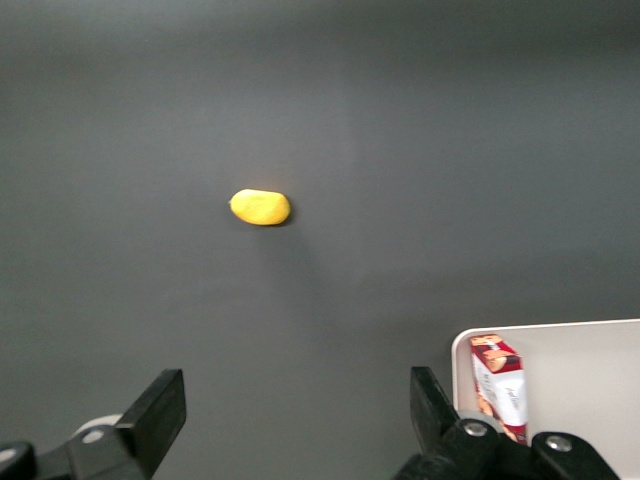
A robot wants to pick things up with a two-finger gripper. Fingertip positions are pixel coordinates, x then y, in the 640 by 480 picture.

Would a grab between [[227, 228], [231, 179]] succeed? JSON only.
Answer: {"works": false, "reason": "slips"}

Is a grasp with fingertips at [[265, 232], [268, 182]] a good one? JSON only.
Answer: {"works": true}

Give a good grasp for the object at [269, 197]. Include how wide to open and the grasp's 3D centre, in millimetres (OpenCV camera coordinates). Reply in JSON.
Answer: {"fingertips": [[259, 229], [265, 184]], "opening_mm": 67, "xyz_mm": [-90, -56, 571]}

